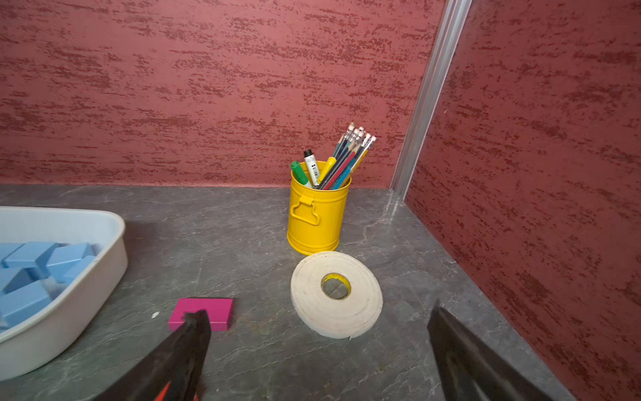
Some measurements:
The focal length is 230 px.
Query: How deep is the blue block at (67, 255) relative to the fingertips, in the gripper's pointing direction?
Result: 14.3 centimeters
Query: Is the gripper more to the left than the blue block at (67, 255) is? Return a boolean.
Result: false
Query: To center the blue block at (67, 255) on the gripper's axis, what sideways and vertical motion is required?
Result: left: 29.5 centimeters and down: 8.9 centimeters
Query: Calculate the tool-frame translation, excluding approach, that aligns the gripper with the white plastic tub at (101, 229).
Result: left: 28.1 centimeters and down: 7.7 centimeters
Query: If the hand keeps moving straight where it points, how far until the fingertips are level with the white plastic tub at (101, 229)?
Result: 17.8 centimeters
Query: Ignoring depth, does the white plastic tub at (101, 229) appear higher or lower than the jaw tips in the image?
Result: higher
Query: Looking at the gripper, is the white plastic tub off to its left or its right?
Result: left
